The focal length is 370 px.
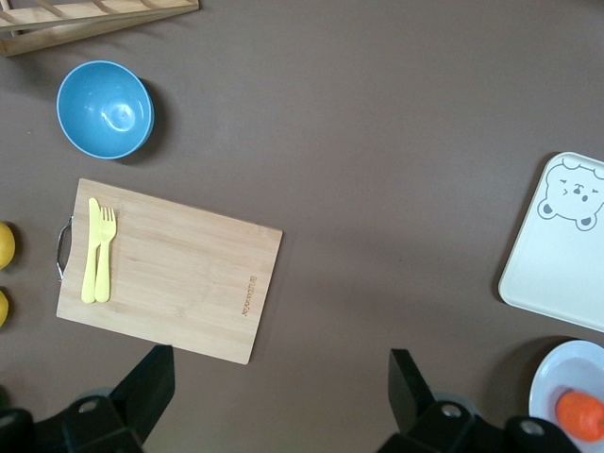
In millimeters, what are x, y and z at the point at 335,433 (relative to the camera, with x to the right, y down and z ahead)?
(55, 365, 652)

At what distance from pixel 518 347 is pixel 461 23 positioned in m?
0.546

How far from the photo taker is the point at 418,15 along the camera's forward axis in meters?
0.552

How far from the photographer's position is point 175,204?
0.578m

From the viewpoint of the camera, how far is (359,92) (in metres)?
0.568

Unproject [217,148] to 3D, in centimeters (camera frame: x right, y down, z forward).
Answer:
(-13.8, -12.9, 57.7)

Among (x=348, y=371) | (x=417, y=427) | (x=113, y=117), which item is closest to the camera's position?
(x=417, y=427)

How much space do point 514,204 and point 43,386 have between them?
0.860m

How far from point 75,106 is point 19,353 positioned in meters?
0.432

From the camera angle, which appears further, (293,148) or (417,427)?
(293,148)

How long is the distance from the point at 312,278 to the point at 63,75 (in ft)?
1.648

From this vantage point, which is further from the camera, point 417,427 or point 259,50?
point 259,50

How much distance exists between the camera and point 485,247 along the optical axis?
60.7 centimetres

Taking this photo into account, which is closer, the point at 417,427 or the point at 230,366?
the point at 417,427

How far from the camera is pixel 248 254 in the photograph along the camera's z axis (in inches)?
23.26

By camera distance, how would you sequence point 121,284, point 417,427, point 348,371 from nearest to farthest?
point 417,427
point 121,284
point 348,371

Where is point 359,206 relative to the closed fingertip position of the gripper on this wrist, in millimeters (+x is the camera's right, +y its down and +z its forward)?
(98, -102, 429)

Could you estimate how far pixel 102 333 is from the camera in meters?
0.618

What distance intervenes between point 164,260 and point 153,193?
10.9 centimetres

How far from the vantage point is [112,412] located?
0.103 metres

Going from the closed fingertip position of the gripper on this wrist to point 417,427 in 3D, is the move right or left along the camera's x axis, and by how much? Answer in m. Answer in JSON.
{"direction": "right", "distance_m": 0.042}

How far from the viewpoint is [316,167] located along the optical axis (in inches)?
22.97

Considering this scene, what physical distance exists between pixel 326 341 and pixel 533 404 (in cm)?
38.1

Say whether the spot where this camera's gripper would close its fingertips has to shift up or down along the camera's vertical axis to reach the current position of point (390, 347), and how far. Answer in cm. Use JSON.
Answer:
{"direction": "down", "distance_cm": 14.0}

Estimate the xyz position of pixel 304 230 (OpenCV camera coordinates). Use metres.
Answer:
(-0.001, 0.000, 0.598)

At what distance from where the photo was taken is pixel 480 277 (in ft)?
2.017

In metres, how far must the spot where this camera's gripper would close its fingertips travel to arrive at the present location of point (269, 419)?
0.557
